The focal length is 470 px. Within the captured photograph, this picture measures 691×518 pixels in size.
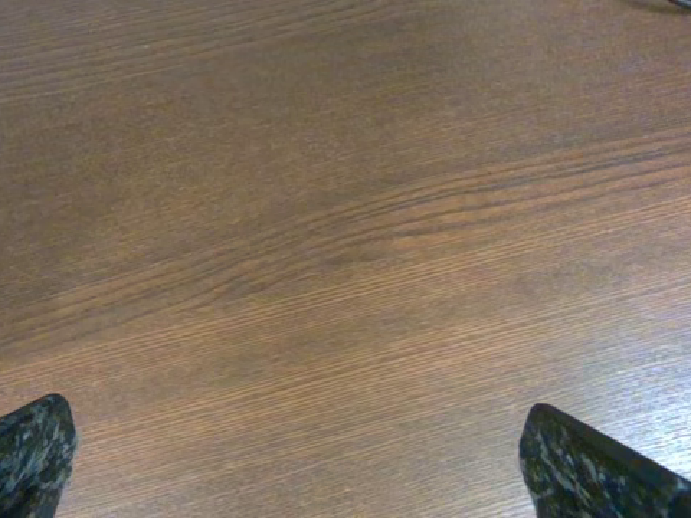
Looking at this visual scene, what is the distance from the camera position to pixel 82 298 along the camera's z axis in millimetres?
281

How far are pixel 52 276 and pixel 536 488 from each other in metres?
0.29

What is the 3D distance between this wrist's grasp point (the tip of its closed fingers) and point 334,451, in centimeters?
20.0

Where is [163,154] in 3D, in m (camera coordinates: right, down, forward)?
(-0.123, -0.070, 0.305)

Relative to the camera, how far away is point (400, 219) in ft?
1.02

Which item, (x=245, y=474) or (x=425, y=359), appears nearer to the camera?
(x=245, y=474)

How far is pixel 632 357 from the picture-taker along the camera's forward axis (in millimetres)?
307

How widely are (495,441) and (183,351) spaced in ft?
0.65

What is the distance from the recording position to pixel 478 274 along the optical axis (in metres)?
0.31

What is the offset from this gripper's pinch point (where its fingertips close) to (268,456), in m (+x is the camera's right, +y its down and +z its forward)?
(-0.037, 0.083, 0.179)

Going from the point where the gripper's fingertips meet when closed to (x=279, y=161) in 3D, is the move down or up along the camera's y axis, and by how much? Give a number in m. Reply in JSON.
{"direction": "up", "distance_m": 0.099}

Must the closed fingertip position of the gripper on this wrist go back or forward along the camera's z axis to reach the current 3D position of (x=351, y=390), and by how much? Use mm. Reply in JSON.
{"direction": "forward", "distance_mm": 191}

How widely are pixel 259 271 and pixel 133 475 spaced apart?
0.14 meters

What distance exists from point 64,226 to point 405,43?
0.875 ft

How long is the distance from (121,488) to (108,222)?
0.16 meters

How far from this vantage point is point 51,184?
294 mm

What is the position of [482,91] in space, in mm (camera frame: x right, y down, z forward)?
(96, -118, 336)

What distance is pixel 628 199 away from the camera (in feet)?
1.08

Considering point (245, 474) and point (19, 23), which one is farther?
point (19, 23)

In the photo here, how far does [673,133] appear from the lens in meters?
0.34

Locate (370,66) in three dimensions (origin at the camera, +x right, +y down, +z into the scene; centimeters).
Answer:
(1.7, -13.6, 33.3)

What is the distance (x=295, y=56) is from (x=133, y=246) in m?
0.17

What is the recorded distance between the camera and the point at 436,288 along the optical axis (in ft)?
1.00

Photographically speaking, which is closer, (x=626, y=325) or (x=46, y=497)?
(x=46, y=497)

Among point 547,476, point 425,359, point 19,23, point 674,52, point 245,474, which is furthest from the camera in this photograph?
point 674,52

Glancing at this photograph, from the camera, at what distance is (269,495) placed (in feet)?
0.88

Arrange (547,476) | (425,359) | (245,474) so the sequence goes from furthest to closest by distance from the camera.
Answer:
(425,359)
(245,474)
(547,476)
